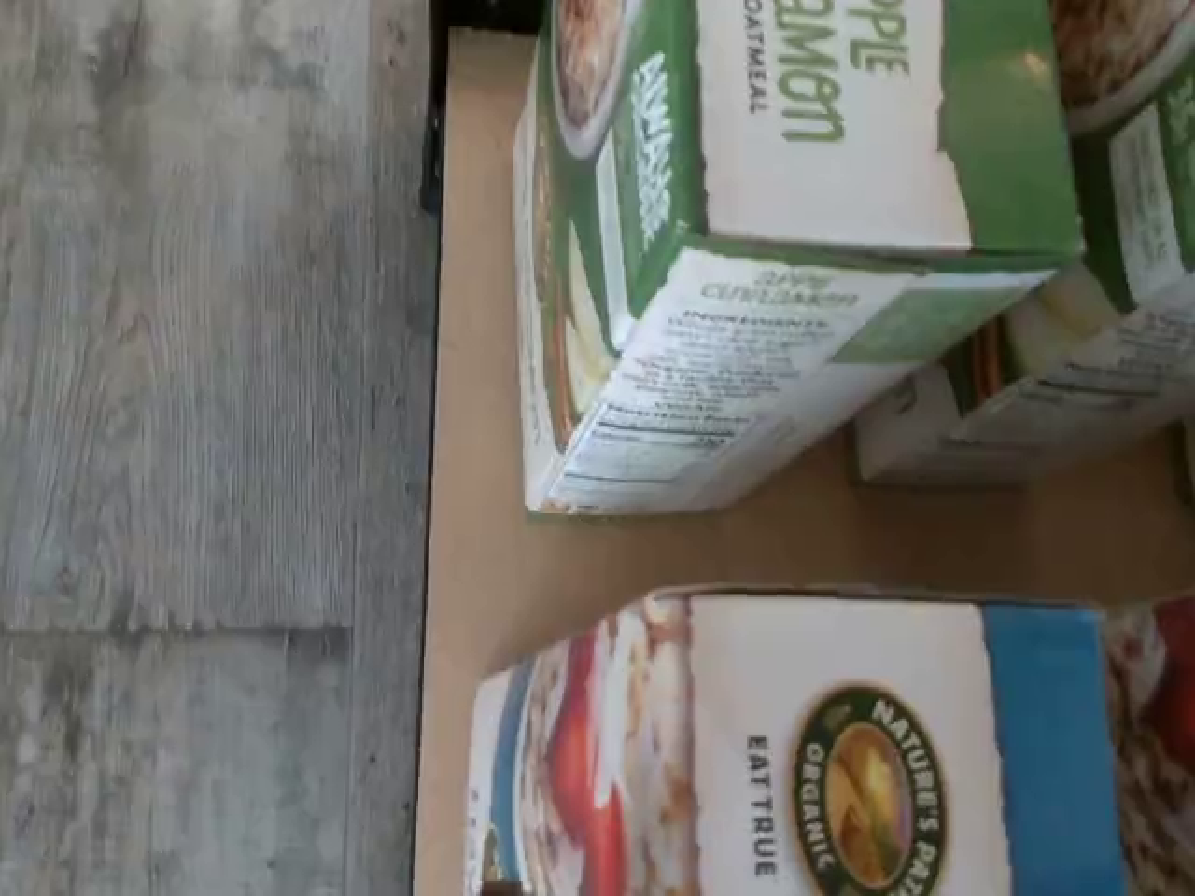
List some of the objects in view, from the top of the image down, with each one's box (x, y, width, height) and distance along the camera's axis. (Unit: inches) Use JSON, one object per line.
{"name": "green white oatmeal box", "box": [515, 0, 568, 513], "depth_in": 6.5}
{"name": "green white oatmeal box", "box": [857, 4, 338, 481], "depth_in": 10.3}
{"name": "blue white oatmeal box", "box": [465, 590, 659, 306], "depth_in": 5.6}

